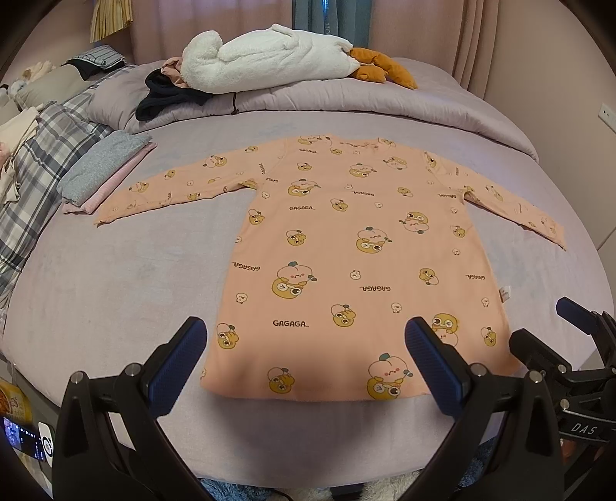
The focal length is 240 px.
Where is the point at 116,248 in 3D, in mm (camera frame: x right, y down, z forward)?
(-303, -5, 280)

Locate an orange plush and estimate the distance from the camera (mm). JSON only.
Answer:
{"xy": [381, 69], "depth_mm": 621}

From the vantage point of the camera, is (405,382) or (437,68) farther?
(437,68)

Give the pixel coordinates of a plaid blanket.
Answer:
(42,162)

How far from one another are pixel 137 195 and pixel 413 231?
483 millimetres

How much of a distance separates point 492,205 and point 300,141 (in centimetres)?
41.2

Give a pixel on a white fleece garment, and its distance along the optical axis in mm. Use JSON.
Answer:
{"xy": [266, 58], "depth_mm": 400}

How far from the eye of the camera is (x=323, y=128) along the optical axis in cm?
48.7

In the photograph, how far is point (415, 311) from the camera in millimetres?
239

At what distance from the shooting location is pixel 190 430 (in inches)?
6.12

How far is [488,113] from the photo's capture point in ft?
1.901

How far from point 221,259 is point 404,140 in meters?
0.472

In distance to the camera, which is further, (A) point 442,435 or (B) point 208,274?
(B) point 208,274

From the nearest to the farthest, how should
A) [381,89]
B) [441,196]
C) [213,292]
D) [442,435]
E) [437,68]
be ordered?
1. [442,435]
2. [213,292]
3. [441,196]
4. [381,89]
5. [437,68]

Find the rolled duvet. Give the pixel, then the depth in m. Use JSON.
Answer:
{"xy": [347, 104], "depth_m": 0.563}

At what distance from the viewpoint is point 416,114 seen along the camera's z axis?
0.575 meters

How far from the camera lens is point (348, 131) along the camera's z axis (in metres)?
0.481

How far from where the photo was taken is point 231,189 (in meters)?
0.365

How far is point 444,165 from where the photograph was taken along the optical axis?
415 mm

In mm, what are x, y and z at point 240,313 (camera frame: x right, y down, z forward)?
(-73, 65, 241)

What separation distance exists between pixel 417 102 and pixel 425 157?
0.290 m
